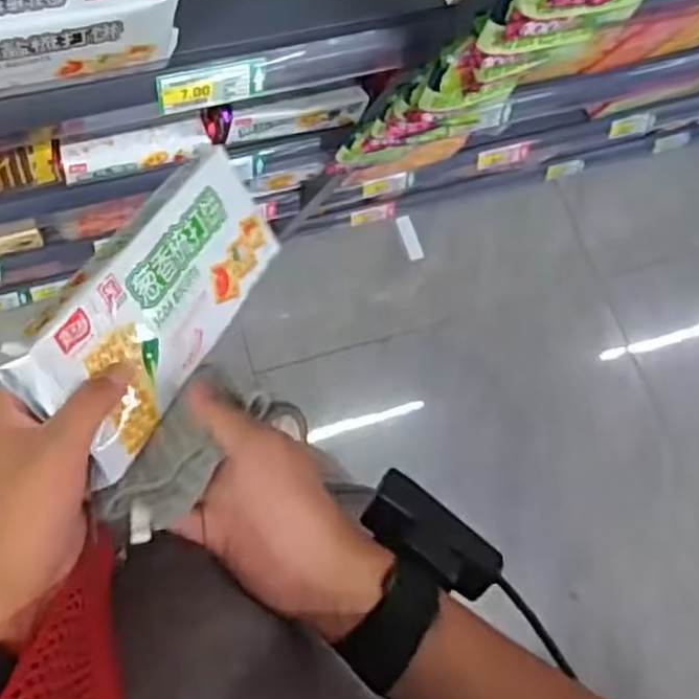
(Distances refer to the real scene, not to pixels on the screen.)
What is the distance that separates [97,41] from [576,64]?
2.134 feet

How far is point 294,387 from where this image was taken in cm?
146.0

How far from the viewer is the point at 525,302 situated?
5.164 feet

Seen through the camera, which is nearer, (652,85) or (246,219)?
(246,219)

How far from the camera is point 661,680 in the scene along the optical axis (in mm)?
1600

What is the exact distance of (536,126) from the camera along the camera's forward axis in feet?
3.932

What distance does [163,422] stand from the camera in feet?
1.495

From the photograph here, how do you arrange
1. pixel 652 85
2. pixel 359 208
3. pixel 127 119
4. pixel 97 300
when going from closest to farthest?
pixel 97 300 < pixel 127 119 < pixel 652 85 < pixel 359 208

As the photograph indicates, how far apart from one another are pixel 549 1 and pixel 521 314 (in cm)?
112.0

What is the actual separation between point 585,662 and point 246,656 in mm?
1325

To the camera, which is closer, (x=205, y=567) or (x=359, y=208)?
(x=205, y=567)

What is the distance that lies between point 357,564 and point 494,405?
1194 mm

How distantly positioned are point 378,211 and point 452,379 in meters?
0.377

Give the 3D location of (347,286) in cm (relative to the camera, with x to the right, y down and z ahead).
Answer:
(-1.1, -13.4, 146.4)

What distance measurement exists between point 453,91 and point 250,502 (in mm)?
404

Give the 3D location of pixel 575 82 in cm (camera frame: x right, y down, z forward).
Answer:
(33.3, -41.0, 112.1)

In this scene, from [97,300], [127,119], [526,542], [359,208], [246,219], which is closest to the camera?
[97,300]

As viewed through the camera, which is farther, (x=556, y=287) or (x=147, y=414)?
(x=556, y=287)

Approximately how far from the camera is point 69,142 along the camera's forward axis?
709 mm

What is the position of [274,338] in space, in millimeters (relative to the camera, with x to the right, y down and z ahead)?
(-151, -30, 1423)

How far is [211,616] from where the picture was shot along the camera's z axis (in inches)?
16.09

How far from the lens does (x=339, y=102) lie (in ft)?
2.633

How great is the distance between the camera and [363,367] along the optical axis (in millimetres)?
1511
